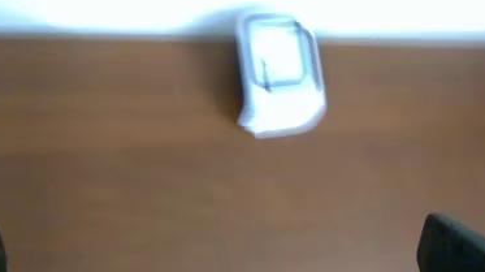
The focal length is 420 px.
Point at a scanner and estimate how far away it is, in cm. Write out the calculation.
Pixel: (281, 90)
Endpoints: (279, 15), (283, 135)
Apparent size = sqrt((283 - 279)**2 + (135 - 15)**2) = 120 px
Actual size ~ 15.2 cm
Depth = focal length * actual size / apparent size = 420 * 15.2 / 120 = 53.2 cm
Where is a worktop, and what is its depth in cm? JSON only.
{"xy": [59, 155], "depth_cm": 47.1}
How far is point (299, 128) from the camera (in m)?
0.559
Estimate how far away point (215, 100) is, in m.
0.550
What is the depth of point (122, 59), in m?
0.544
